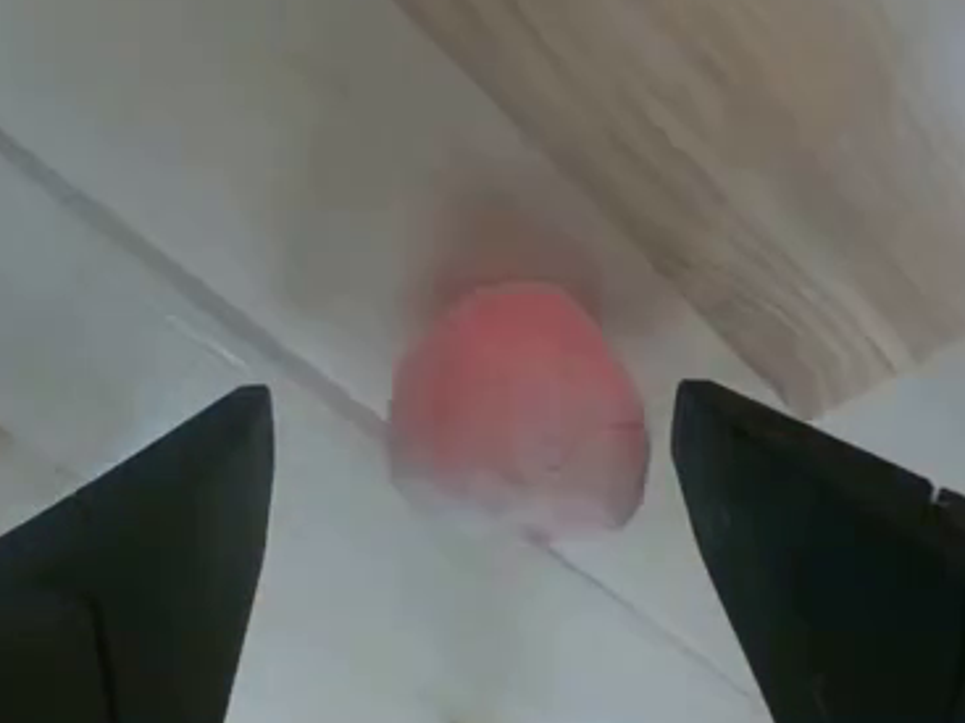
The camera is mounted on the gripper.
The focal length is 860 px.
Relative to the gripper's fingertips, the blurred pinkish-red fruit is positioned 0.4 cm right, 0.5 cm up and 0.8 cm back.
